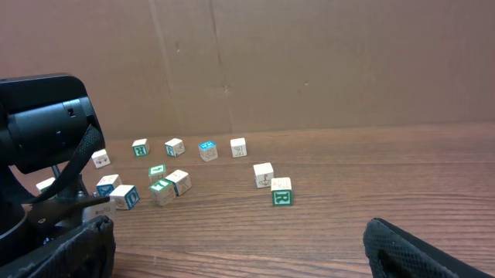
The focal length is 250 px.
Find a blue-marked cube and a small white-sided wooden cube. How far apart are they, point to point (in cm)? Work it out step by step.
Blue-marked cube: pixel (209, 154), depth ≈ 53.8 cm
Small white-sided wooden cube: pixel (264, 170), depth ≈ 42.4 cm
Gap across the image ≈ 11.1 cm
Depth gap = 53.8 − 42.4 = 11.4 cm
Straight-line distance = √(gap across the image² + depth gap²) = √(11.1² + 11.4²) = 15.9 cm
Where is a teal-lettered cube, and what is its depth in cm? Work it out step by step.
Pixel: (281, 182)
Opposite edges: (280, 177), (283, 204)
Size in the image = √((283 − 280)² + (204 − 177)²) = 27 px
Actual size ≈ 4.1 cm
Depth = focal length × actual size / size in the image = 250 × 4.1 / 27 = 38.0 cm
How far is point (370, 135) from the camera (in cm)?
55.0
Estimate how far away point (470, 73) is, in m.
0.512
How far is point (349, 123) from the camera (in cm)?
60.2
